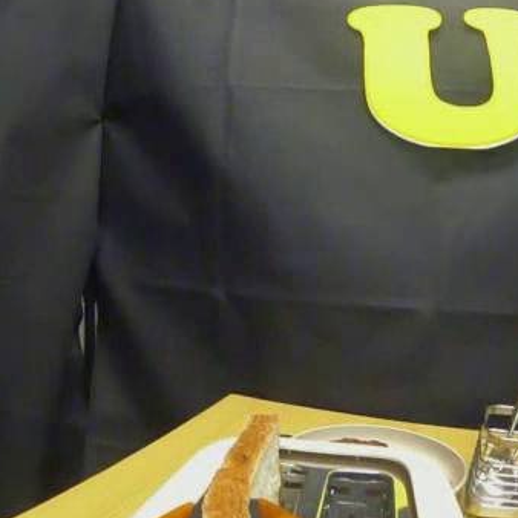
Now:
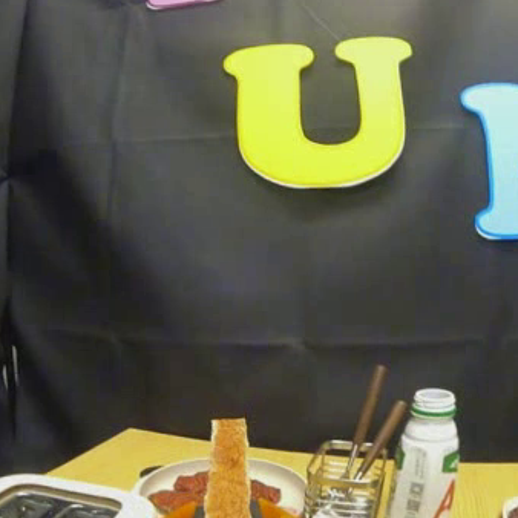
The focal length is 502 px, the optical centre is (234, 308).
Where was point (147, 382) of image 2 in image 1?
[257, 344]
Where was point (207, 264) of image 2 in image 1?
[332, 220]
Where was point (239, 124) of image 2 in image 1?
[366, 79]
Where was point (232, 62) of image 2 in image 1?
[356, 17]
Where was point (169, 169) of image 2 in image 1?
[291, 119]
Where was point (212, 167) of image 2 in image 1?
[337, 119]
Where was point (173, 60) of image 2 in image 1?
[291, 11]
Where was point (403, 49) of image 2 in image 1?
out of view
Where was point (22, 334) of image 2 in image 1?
[109, 290]
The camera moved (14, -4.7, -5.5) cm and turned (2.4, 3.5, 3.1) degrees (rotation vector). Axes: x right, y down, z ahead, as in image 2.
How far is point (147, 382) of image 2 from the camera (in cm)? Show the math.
Match in image 1: (257, 344)
Lens distortion: too large to triangulate
Estimated depth ≈ 86.7 cm
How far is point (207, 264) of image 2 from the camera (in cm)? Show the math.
Match in image 1: (332, 220)
Lens distortion: too large to triangulate
Estimated depth ≈ 81.8 cm
